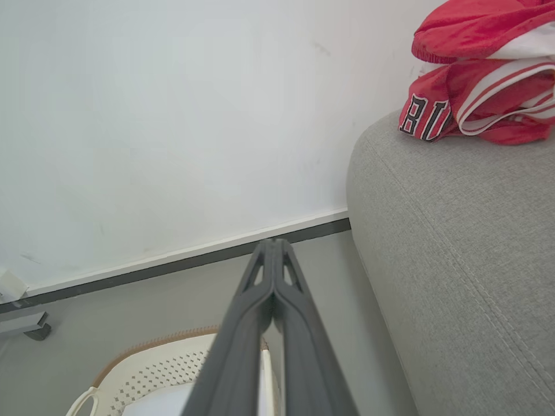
Would you say the spot at pixel x=93, y=96 is behind the spot at pixel x=227, y=273, depth-wise, from the camera's view? Write 1 for yes and 0 for no.

0

For this image, determine the depth of the spot at pixel x=531, y=45. Give it in millimetres. Leave out the unit.

208

whether the spot at pixel x=219, y=62 is farther from the viewer than the spot at pixel x=33, y=272
Write 1 for yes and 0 for no.

0

